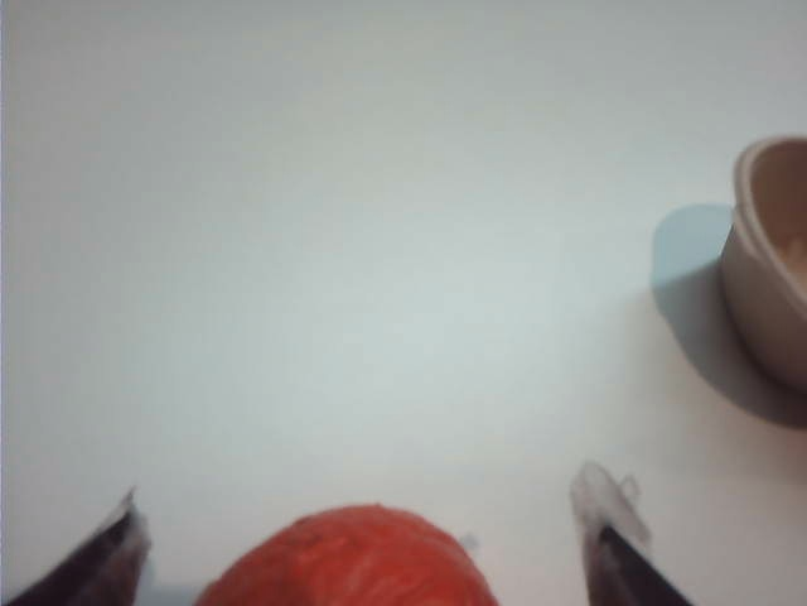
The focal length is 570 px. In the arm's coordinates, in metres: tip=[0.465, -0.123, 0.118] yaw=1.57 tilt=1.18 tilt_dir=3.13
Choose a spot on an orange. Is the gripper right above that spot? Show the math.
Orange: pixel (354, 561)
Spot straight below the gripper: (359, 562)
Offset right in the image ≈ -0.001 m
Offset up in the image ≈ 0.001 m
Image right, in the arm's axes = (cos(yaw), sin(yaw)) = (cos(1.57), sin(1.57)) = (0.001, 1.000)
Image up, in the arm's axes = (-sin(yaw), cos(yaw)) = (-1.000, 0.001)
Move = offset right × image right + offset up × image up = -0.001 × (0.001, 1.000) + 0.001 × (-1.000, 0.001) = (-0.001, -0.001) m
New position = tip + move = (0.465, -0.123) + (-0.001, -0.001) = (0.464, -0.124) m
Length of the move = √((-0.001)² + (-0.001)²) = 0.001 m
Lined up (within 0.02 m)? 0.001 < 0.02, so yes
